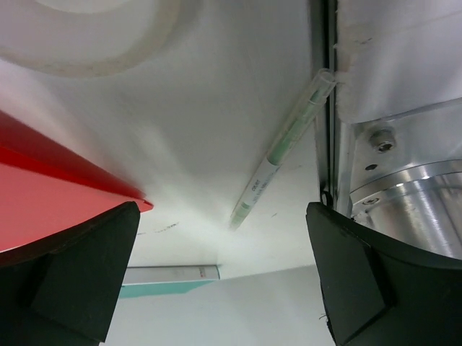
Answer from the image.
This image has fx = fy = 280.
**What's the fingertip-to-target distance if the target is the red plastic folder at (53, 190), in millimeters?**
89

